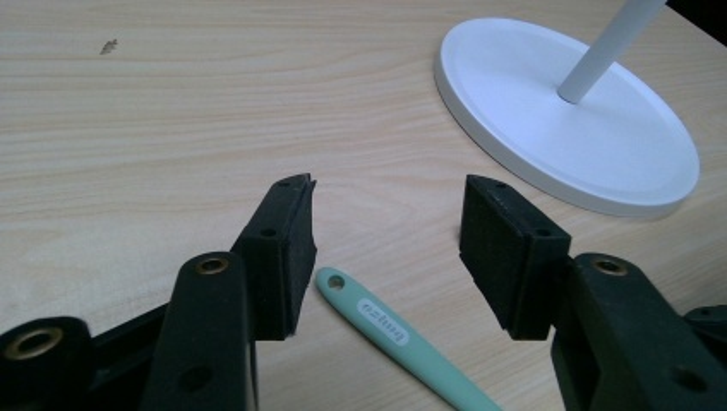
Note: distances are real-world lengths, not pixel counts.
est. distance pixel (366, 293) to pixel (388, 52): 20cm
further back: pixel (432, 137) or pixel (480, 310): pixel (432, 137)
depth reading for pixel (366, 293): 16cm
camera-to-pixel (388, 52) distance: 28cm
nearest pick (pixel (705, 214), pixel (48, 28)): pixel (48, 28)
